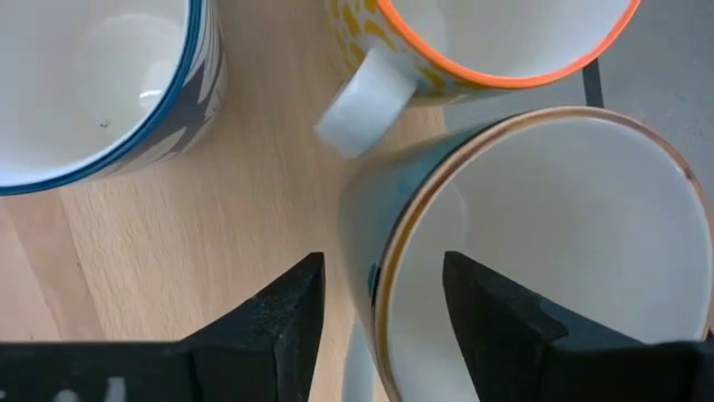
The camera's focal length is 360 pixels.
Q: how far are the fingertips from the blue-and-white flowered mug at (113,66)? Answer in a sentence.
Measured from the fingertips, the blue-and-white flowered mug at (113,66) is 15.9 cm away.
distance camera the yellow-orange mug at (553,31)
Answer in a sentence.
The distance from the camera to the yellow-orange mug at (553,31) is 10.4 cm.
Does the yellow-orange mug at (553,31) appear on the left or right relative to the tool tip? Answer in a sentence.
Relative to my fingers, the yellow-orange mug at (553,31) is on my right.
